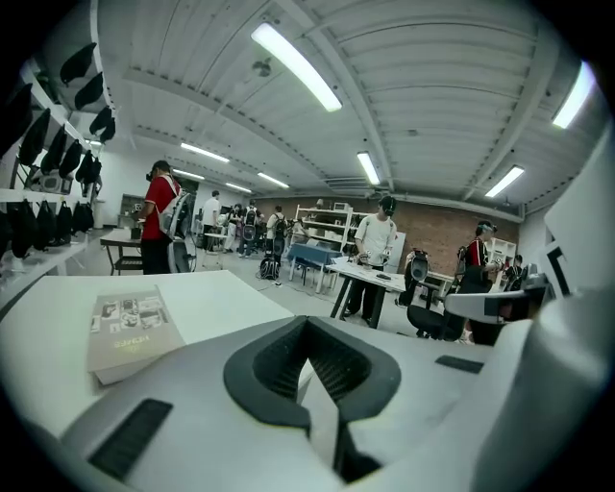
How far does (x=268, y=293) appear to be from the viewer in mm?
2147

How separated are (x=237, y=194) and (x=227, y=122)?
3.44 meters

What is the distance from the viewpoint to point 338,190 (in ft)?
14.35

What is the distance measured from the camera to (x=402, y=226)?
3.56 m

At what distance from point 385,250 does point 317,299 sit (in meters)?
1.31

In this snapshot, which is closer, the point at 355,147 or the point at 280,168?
the point at 355,147

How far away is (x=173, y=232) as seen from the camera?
1004 millimetres

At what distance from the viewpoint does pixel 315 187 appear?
5023 millimetres

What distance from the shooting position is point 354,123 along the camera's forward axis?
72.41 inches

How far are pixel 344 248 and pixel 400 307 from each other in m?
2.13

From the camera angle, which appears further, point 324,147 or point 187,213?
point 324,147

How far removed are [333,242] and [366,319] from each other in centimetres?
285.1

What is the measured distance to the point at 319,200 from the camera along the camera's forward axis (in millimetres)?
4701

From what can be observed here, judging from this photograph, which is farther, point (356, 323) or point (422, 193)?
point (422, 193)

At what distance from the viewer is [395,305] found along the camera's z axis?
7.991ft

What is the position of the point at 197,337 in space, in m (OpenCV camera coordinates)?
(-0.228, 0.193, 0.235)

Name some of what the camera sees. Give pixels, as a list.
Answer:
- book [130, 328]

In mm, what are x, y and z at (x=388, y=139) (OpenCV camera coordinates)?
(1433, -1850, 1980)
